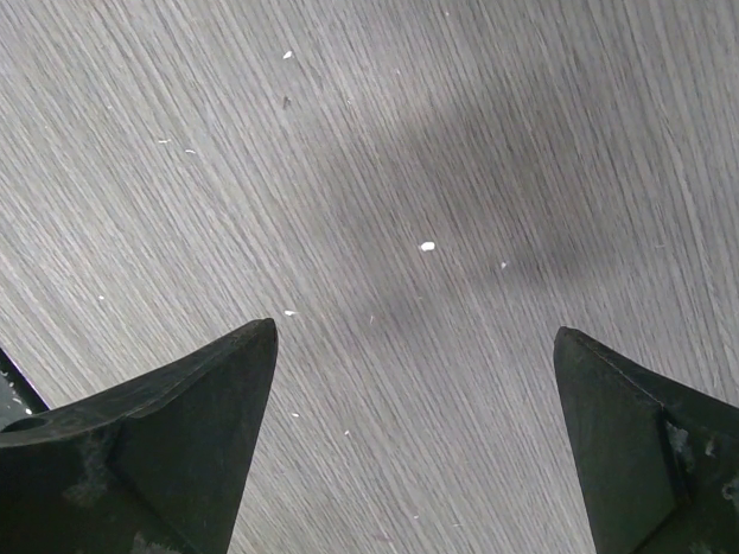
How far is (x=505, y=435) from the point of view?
21.6 centimetres

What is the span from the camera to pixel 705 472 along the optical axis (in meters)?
0.07

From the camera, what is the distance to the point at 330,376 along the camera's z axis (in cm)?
21.9

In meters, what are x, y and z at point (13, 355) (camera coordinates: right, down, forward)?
(-0.154, 0.034, 0.239)

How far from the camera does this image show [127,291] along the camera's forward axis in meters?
0.22

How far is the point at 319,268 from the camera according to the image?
20.1cm

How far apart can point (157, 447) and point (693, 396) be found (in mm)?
94

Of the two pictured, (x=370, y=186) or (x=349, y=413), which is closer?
(x=370, y=186)

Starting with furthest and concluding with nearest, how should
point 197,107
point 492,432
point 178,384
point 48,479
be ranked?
point 492,432 > point 197,107 > point 178,384 > point 48,479

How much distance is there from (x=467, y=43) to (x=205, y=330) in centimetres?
15.0

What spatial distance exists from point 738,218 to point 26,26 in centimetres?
25.4

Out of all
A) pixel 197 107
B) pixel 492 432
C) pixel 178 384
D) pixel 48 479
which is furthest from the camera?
pixel 492 432

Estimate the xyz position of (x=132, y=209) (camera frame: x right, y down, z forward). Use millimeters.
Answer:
(-89, -26, 204)

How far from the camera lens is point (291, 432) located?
9.15 inches

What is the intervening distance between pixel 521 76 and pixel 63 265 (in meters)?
0.19

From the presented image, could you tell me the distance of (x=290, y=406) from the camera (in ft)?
0.75

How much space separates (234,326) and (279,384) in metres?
0.03

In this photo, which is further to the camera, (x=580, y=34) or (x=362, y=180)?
(x=362, y=180)

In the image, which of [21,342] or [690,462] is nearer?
[690,462]

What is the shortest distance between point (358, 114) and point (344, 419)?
12.8 centimetres

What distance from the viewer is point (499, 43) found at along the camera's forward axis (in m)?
0.16

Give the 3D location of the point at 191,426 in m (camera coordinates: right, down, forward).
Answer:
(-0.034, 0.029, 0.101)

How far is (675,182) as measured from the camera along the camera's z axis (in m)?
0.17
